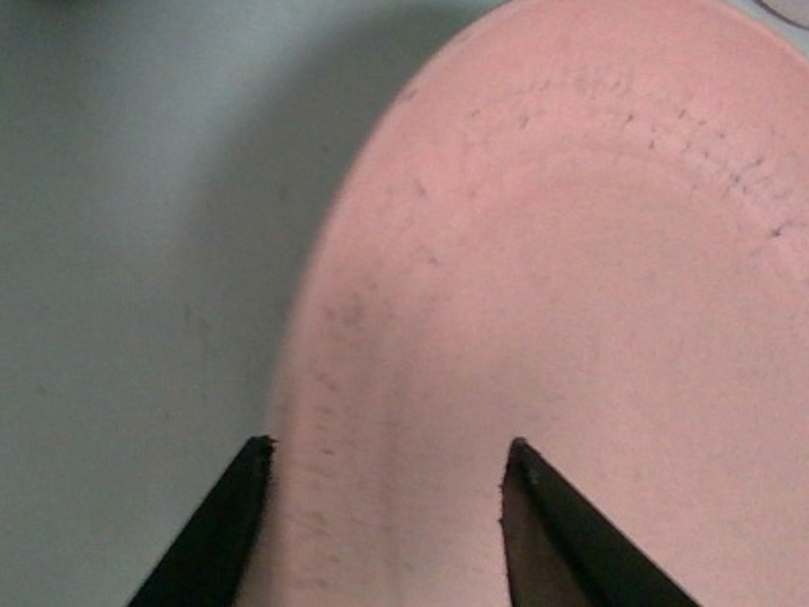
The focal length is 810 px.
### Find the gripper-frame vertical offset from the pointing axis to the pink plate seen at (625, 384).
down: 5.3cm

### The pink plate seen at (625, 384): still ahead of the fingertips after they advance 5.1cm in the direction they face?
yes

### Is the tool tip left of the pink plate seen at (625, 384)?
yes

